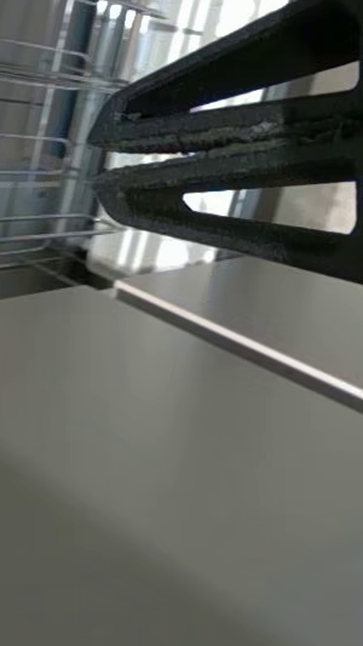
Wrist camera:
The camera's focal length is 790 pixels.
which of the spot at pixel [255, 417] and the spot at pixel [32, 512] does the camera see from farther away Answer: spot at pixel [255, 417]
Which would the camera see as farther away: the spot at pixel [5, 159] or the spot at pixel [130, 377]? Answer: spot at pixel [5, 159]
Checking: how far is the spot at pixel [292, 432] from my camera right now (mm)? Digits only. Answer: 406
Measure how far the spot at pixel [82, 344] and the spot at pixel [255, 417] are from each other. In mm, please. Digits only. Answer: 105
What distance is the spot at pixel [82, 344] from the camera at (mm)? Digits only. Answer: 445
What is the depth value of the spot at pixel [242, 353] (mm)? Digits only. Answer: 515
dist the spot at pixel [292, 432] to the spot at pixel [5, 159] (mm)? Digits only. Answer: 511
